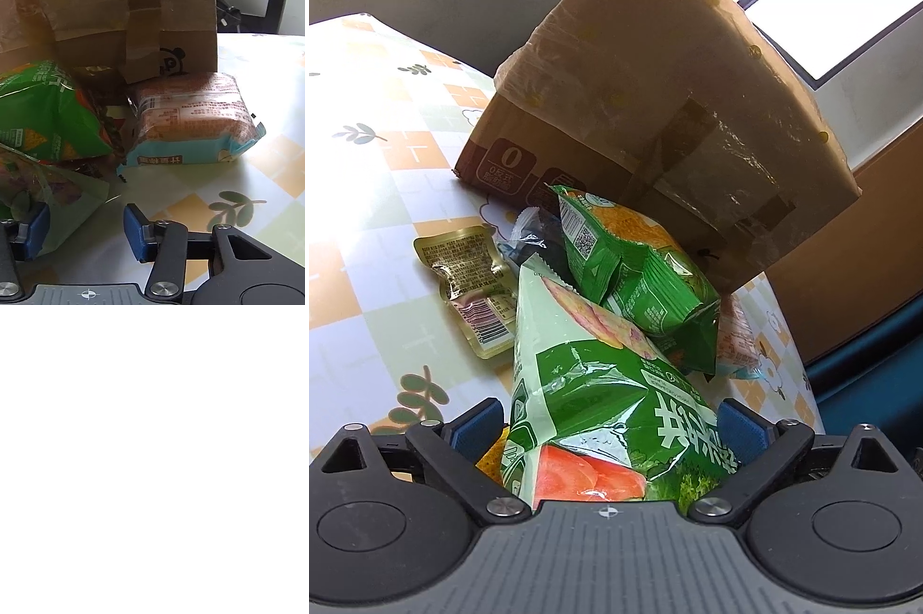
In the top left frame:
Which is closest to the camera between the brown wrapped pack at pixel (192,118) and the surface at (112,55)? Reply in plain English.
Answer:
Should be the brown wrapped pack at pixel (192,118).
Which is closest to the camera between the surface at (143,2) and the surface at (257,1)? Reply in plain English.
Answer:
Should be the surface at (143,2).
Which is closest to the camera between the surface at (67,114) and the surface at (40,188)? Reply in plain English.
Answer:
Should be the surface at (40,188).
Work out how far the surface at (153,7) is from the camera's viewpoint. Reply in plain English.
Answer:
The camera is 209 mm from the surface at (153,7).
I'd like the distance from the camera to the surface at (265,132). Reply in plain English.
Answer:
Its depth is about 197 mm.
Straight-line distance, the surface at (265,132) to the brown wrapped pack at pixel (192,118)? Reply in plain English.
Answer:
It comes to 60 mm.
